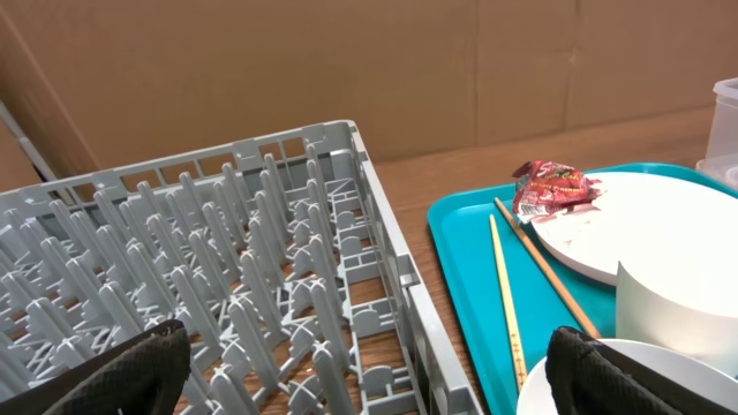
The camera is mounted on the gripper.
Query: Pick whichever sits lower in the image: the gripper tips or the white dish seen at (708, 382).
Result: The white dish seen at (708, 382).
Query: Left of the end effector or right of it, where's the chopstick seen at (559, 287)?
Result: Right.
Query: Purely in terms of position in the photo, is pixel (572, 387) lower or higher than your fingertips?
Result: Lower.
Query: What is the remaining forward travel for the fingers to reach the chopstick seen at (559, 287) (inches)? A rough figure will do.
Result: 7 inches.
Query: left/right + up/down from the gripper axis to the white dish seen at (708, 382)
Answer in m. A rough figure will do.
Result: Right by 0.17 meters, down by 0.09 meters.
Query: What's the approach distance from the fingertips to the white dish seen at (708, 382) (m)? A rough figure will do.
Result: 0.06 meters.
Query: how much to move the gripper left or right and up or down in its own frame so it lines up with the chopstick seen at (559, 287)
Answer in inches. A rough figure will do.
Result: Right by 6 inches, down by 5 inches.
